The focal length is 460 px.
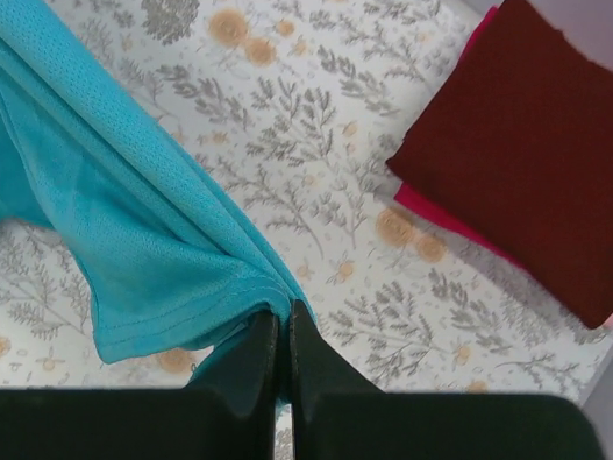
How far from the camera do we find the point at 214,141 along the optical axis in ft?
1.459

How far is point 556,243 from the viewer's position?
1.317ft

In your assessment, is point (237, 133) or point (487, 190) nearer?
point (487, 190)

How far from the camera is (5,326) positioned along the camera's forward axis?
1.266 ft

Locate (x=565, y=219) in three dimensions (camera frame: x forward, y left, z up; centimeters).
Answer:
(40.5, -22.6, 0.9)

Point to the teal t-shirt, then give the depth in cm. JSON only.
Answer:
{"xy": [139, 234], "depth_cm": 16.0}

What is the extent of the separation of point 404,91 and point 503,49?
99 millimetres

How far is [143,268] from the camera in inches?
6.38

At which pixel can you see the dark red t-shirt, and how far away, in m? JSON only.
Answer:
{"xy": [540, 141], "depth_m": 0.411}

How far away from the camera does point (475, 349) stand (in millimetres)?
441

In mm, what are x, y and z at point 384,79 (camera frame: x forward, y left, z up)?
(483, -80, 155)

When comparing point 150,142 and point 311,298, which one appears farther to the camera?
point 311,298

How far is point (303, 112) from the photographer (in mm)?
463

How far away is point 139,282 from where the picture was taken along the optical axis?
167 mm

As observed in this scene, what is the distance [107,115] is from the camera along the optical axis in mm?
142

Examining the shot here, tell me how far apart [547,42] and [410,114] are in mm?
135

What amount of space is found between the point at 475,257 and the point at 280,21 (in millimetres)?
312

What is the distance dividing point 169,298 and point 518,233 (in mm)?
329
